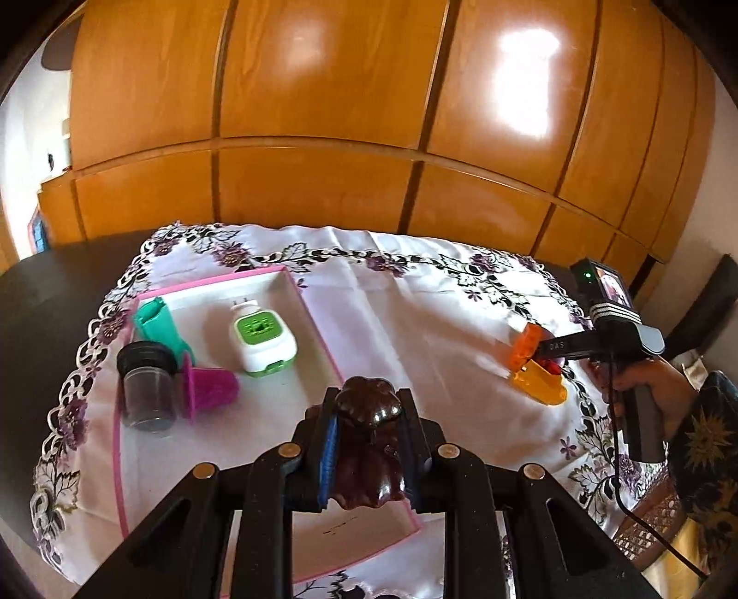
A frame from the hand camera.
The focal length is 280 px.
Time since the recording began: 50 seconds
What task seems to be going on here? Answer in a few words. picking and placing small objects
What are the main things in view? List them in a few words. tray, lidded jar, cups, plug-in device, glossy brown object, tablecloth, grippers
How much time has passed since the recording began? 50 seconds have passed since the recording began.
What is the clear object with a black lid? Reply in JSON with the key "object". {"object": "jar"}
Quick check: how far is the magenta cup near 210,392 from the dark jar near 148,387, in centimeters? 5.2 cm
Need the closer of the surface at 598,414 and the surface at 138,379 to the camera. the surface at 138,379
